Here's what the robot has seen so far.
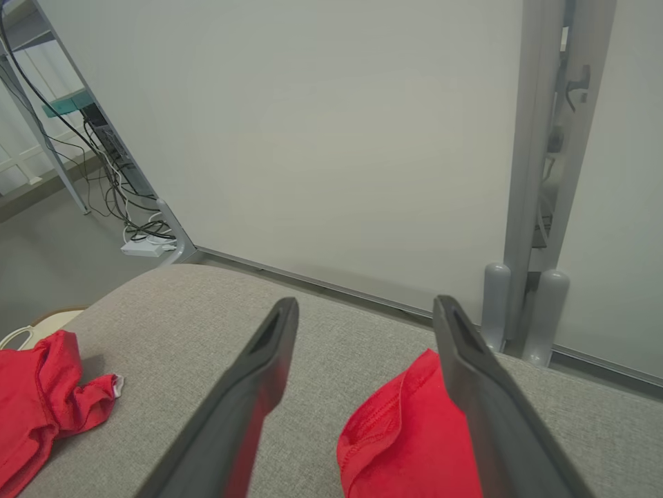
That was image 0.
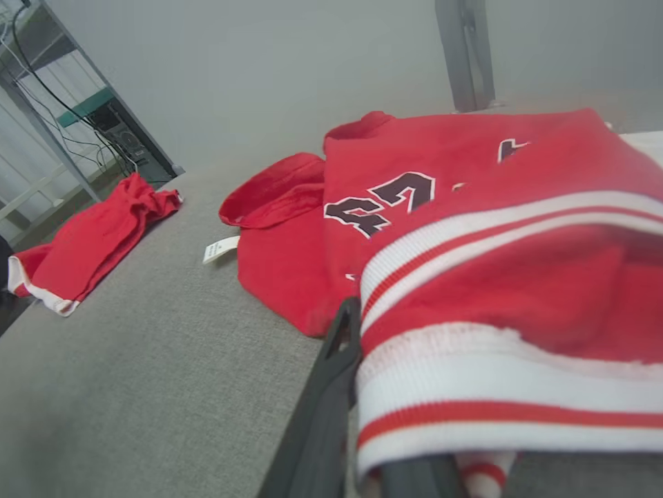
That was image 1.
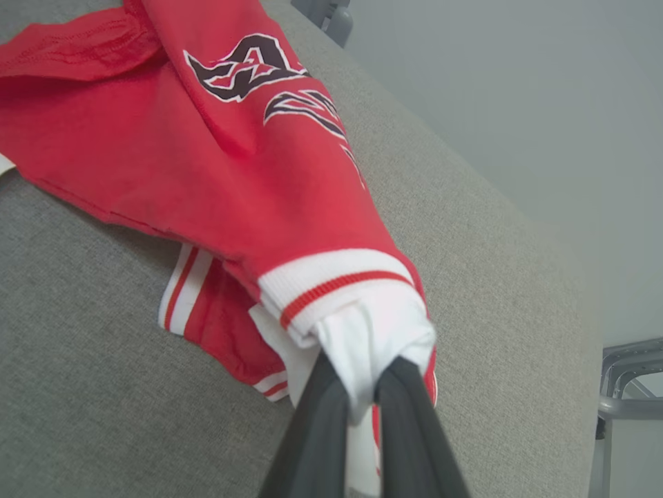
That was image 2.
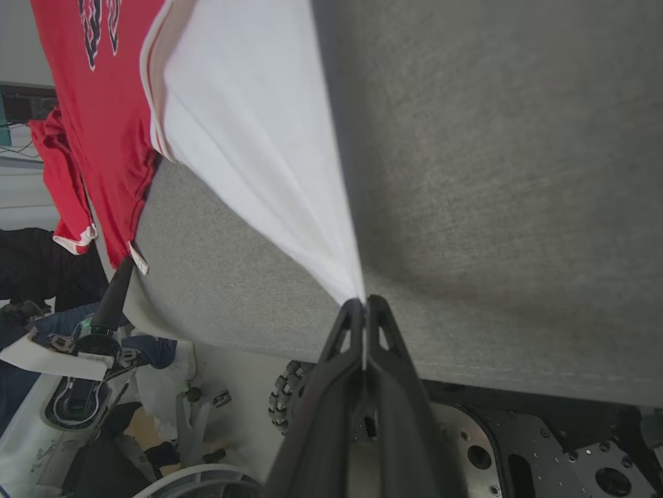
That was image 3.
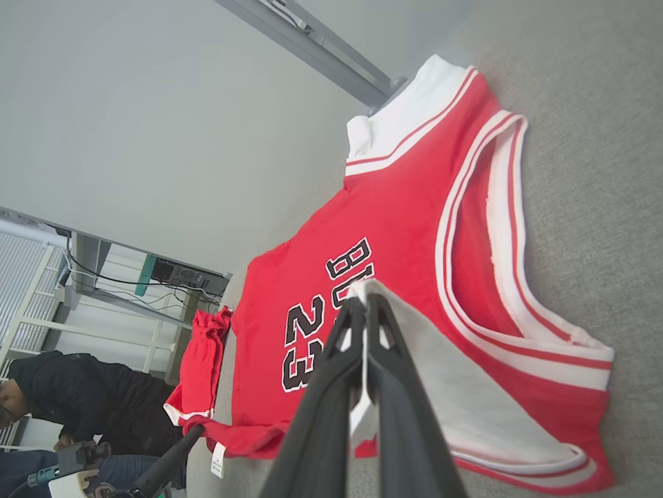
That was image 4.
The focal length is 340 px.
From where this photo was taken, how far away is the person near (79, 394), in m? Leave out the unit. 1.412
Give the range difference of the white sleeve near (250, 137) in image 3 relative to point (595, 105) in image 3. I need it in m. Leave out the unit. 0.070
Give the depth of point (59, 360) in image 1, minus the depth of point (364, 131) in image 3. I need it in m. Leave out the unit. 0.185
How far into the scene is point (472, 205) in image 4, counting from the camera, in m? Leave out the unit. 0.212
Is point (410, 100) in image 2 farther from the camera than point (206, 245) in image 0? No
